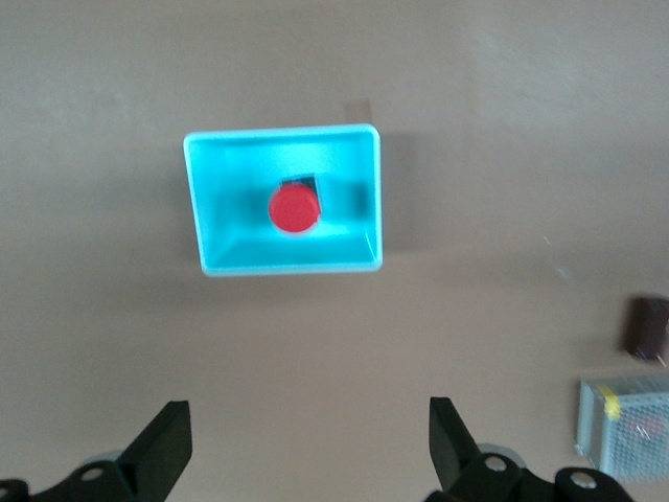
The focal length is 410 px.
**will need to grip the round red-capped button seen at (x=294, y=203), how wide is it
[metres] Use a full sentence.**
In reality, the round red-capped button seen at (x=294, y=203) is 0.038m wide.

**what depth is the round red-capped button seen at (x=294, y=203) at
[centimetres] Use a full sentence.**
The distance from the camera to the round red-capped button seen at (x=294, y=203) is 30.1cm.

